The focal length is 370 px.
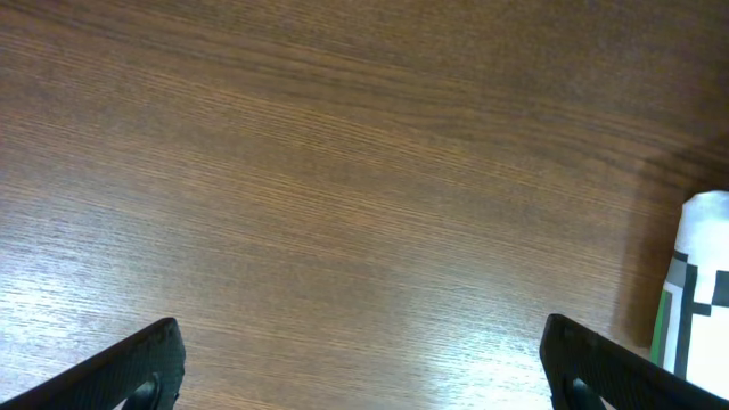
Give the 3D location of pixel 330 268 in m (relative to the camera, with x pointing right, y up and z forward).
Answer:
(-0.025, -0.044, 0.262)

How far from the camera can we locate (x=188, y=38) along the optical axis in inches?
9.04

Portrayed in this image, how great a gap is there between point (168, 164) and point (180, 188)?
0.057ft

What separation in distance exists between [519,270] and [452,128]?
11.7 centimetres

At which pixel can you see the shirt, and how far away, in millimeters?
(706, 286), 253 millimeters

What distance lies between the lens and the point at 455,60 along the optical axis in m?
0.244

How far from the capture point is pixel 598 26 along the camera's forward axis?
247 mm

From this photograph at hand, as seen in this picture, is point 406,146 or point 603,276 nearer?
point 406,146

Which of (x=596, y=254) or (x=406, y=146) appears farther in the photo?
(x=596, y=254)

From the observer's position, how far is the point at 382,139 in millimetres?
249

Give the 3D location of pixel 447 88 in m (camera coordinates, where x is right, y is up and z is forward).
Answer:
(0.054, 0.079, 0.246)

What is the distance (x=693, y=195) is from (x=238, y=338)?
13.84 inches

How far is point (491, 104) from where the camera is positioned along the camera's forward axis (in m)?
0.250

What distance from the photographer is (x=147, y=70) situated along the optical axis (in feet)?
0.758

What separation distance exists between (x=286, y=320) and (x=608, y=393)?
22.7 cm

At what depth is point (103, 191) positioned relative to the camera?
24.2cm

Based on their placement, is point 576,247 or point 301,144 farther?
point 576,247

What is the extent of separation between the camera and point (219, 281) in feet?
0.847
